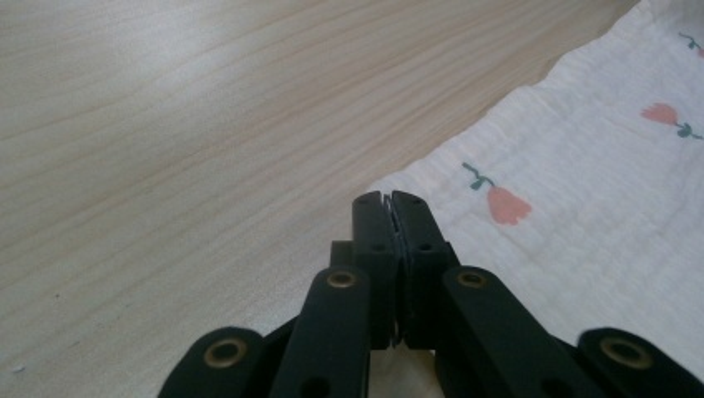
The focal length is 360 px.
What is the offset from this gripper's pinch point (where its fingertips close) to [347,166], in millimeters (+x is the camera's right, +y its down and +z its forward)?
(-12, -18, 15)

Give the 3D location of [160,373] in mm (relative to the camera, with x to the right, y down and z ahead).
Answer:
(-46, 43, 87)

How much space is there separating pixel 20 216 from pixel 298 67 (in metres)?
0.105

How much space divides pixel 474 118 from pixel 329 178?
0.232 feet

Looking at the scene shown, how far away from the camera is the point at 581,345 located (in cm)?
5.5

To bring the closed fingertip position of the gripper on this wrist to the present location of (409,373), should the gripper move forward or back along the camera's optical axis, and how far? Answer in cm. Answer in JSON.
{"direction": "back", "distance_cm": 1.8}

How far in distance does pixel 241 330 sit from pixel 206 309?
0.041 meters

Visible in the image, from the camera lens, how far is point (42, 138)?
0.113m

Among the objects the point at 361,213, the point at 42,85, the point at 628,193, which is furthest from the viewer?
the point at 628,193

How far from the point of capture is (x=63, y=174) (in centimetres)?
10.9

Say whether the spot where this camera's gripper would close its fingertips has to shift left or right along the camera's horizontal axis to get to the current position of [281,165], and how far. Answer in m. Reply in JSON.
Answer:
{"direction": "left", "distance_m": 0.034}

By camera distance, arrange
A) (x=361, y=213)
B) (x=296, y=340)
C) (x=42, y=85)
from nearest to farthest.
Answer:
1. (x=296, y=340)
2. (x=361, y=213)
3. (x=42, y=85)

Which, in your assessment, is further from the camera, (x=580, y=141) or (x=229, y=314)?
(x=580, y=141)

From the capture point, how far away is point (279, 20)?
6.42 inches

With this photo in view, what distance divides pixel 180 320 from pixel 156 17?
0.421 ft

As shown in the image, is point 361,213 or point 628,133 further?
point 628,133

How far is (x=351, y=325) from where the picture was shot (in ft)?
0.189

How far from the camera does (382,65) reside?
0.159 m

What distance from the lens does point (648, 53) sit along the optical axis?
20.2cm

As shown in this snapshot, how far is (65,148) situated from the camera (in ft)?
0.371

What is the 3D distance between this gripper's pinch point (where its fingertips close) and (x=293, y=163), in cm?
3.8

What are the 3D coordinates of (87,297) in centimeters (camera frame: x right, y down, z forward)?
(-6.9, 2.6, 9.3)

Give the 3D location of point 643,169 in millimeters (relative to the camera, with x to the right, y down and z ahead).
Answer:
(125, -12, 152)

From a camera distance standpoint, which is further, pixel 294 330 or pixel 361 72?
pixel 361 72

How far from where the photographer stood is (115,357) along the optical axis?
0.087m

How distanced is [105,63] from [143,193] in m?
0.061

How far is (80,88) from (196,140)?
0.046 meters
